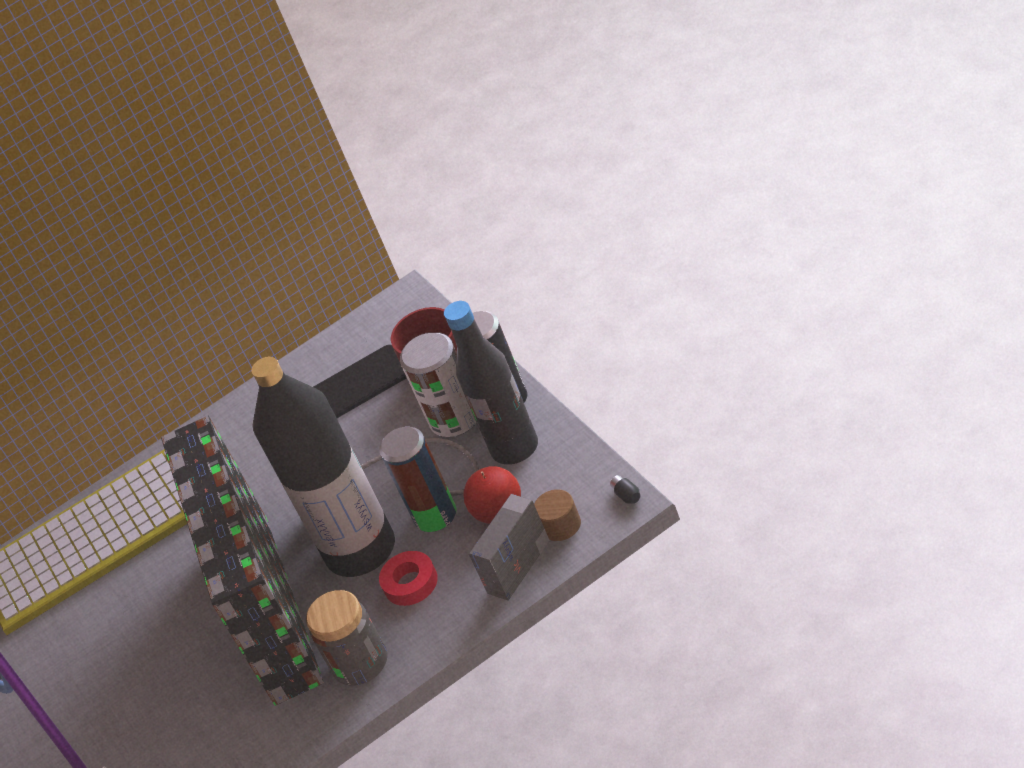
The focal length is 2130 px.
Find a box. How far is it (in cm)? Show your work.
Location: (509, 547)
Edges: (483, 585), (535, 508)
Span in pixels = sqrt((535 - 483)^2 + (585 - 508)^2) = 93 px
True span ≈ 10.3 cm
Depth = focal length * true span / span in pixels = 2130 * 10.3 / 93 = 235.9 cm
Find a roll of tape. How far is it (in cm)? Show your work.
Location: (403, 568)
Edges: (383, 590), (433, 565)
Span in pixels = sqrt((433 - 383)^2 + (590 - 565)^2) = 56 px
True span ≈ 6.3 cm
Depth = focal length * true span / span in pixels = 2130 * 6.3 / 56 = 239.6 cm
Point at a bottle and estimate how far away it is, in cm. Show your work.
Location: (320, 472)
Edges: (281, 482), (350, 447)
Span in pixels = sqrt((350 - 281)^2 + (482 - 447)^2) = 77 px
True span ≈ 8.5 cm
Depth = focal length * true span / span in pixels = 2130 * 8.5 / 77 = 235.1 cm
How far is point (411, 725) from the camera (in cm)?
315.9
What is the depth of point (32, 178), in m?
2.591
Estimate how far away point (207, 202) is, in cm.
274.7
